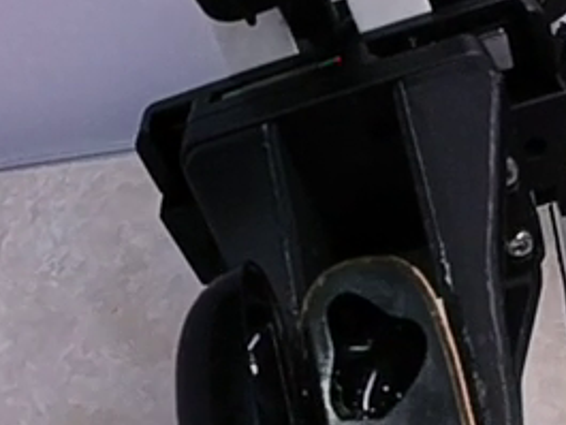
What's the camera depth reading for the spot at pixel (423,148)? 136 mm
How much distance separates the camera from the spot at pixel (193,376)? 97 mm
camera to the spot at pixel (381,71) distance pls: 152 mm
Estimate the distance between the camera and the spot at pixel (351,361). 110 mm
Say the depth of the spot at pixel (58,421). 516 mm
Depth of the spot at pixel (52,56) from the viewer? 736 mm
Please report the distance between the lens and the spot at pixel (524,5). 157 mm
